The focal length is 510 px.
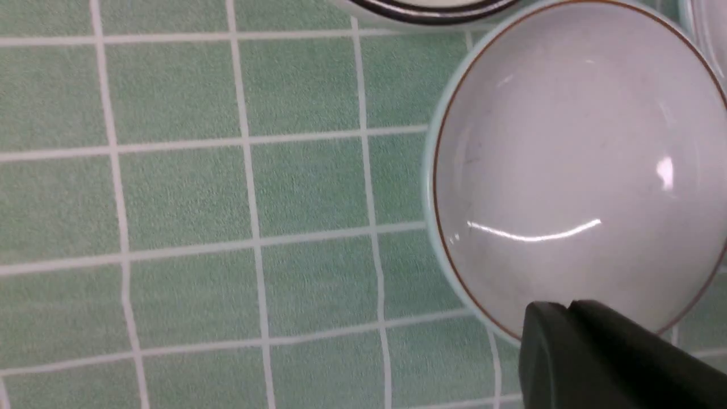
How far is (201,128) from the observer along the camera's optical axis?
0.20 m

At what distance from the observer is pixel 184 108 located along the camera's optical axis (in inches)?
7.83

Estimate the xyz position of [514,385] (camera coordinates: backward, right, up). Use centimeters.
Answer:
(-23.9, 6.9, -8.1)

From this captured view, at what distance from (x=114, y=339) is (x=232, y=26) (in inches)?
5.09

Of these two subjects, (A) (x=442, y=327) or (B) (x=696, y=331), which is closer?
(A) (x=442, y=327)

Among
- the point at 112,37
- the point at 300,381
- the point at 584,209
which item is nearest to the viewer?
the point at 112,37

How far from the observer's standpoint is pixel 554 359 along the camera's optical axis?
0.304ft

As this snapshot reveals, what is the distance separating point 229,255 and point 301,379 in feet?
0.20

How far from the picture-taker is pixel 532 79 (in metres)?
0.23

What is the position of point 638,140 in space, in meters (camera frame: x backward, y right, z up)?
(-0.245, 0.130, 0.034)

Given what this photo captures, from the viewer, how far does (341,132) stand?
213 mm

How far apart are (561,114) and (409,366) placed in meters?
0.13

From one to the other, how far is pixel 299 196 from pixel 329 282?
0.125 feet

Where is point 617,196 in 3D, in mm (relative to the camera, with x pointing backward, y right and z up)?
(-243, 119, 7)

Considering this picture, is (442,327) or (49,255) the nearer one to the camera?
(49,255)

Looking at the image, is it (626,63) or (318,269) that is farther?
(626,63)

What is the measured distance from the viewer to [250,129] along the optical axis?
205 mm

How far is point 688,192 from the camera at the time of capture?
0.24 meters

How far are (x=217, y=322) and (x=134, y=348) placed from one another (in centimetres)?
3.2

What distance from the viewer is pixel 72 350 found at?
7.71 inches

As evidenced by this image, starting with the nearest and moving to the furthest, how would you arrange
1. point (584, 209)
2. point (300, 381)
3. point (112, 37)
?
point (112, 37) → point (300, 381) → point (584, 209)

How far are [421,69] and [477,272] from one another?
92 mm

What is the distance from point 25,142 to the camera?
18.7 cm
